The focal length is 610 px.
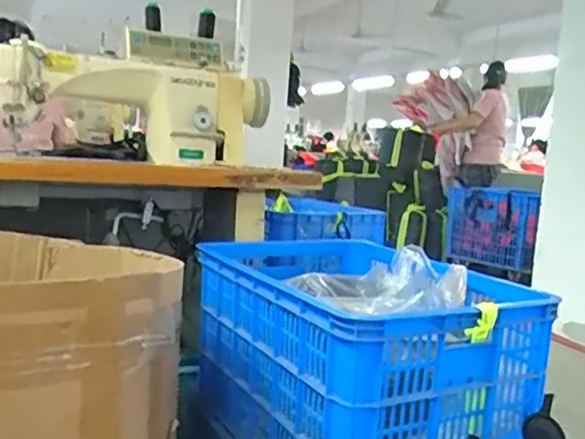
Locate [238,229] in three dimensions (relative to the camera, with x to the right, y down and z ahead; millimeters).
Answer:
(-115, 21, 1324)

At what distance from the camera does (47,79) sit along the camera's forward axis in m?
1.266

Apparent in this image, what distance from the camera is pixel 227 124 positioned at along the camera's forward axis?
139.3 centimetres

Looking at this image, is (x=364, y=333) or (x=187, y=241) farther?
(x=187, y=241)

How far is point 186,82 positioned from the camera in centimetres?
135.1

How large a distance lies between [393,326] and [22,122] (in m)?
0.904

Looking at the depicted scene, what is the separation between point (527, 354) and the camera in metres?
0.925

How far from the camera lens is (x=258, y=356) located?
3.296 ft

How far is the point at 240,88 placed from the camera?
1.408 meters

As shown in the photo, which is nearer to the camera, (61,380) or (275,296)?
(61,380)

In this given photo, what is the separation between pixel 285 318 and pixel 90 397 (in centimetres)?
32.9

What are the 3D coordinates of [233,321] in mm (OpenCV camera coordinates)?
(-103, 180, 1093)

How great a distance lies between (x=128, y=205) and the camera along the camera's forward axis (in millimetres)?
1406

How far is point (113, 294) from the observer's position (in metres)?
0.676

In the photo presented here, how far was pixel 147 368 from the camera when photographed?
0.746m

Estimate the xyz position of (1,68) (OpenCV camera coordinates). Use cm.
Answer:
(-57.5, -30.0, 125.0)

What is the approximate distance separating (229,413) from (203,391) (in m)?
0.122

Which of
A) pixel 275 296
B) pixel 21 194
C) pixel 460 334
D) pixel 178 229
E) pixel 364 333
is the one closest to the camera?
pixel 364 333

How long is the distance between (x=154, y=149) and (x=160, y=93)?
0.405ft

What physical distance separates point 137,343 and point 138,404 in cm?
7.7

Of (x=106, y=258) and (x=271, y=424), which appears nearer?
(x=271, y=424)

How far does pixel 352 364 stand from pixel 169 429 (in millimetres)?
257

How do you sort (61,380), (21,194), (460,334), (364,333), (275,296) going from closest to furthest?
(61,380), (364,333), (460,334), (275,296), (21,194)
